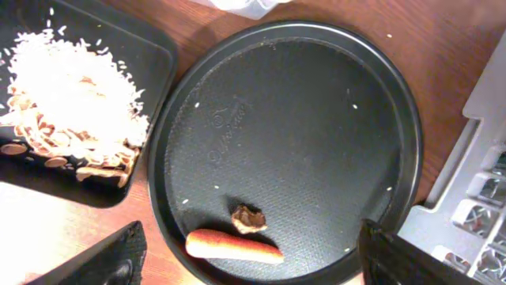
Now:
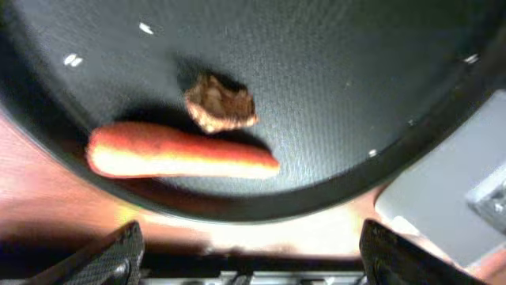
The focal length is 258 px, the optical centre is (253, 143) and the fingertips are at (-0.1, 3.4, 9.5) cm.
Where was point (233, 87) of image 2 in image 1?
[254, 210]
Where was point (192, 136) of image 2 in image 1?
[234, 237]
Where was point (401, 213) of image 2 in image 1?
out of view
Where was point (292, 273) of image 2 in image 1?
out of view
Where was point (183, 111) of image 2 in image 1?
[230, 222]
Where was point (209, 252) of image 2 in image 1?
out of view
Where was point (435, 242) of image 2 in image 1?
out of view
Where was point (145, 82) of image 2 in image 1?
[213, 209]
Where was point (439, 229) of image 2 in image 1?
out of view
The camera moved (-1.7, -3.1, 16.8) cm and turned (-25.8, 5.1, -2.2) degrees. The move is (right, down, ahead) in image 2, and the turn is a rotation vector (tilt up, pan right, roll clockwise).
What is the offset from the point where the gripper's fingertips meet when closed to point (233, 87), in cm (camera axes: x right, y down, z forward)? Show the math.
In image 1: (254, 210)
Lens distortion: small
Corrected for the turn = (254, 210) rotated by (25.8, -5.1, 2.2) degrees = (230, 91)
Disparity in y = 91 - 87 = 4 px, too small to triangulate
Estimated depth ≈ 16.7 cm
Right of the camera = (x - centre x) * depth / focal length = (233 - 253) * 16.7 / 258 = -1.3 cm
Down from the camera = (y - centre y) * depth / focal length = (87 - 143) * 16.7 / 258 = -3.6 cm
Offset = (right, down, depth) - fingertips = (-1.3, -3.6, 16.7) - (-0.1, 3.4, 9.5) = (-1.2, -7.0, 7.2) cm
Between the fingers? no
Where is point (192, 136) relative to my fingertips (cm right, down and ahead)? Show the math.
In image 1: (234, 237)
Lens distortion: small
Corrected for the turn = (234, 237) rotated by (25.8, -5.1, 2.2) degrees = (211, 116)
Disparity in y = 116 - 136 = -20 px
Pixels from centre = 116 - 143 = -27 px
Depth = (focal length * move down - pixels from centre * move ahead) / disparity = (258 * (-3.1) - (-27) * 16.8) / (-20) = (-799.8 - (-453.6)) / (-20) = -346.2 / (-20) = 17.3 cm
Right of the camera = (x - centre x) * depth / focal length = (192 - 253) * 17.3 / 258 = -4.1 cm
Down from the camera = (y - centre y) * depth / focal length = (136 - 143) * 17.3 / 258 = -0.5 cm
Offset = (right, down, depth) - fingertips = (-4.1, -0.5, 17.3) - (-0.1, 3.4, 9.5) = (-4.0, -3.9, 7.8) cm
Between the fingers? no
